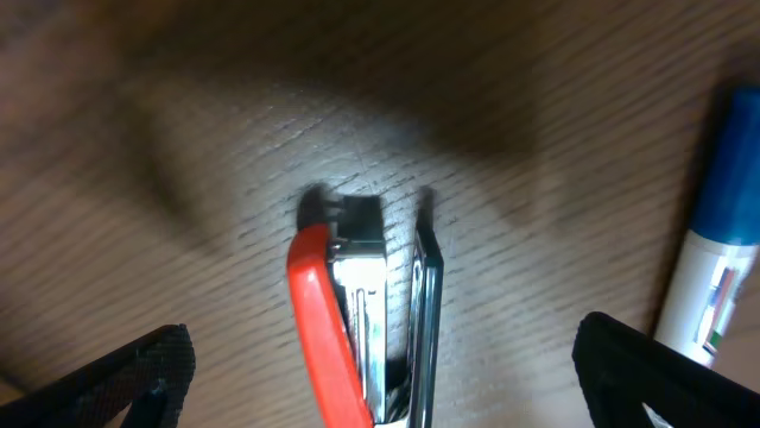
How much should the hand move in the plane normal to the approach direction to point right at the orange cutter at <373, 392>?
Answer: Left 0.1 cm, down 3.1 cm.
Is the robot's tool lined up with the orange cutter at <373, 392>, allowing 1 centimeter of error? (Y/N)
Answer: N.
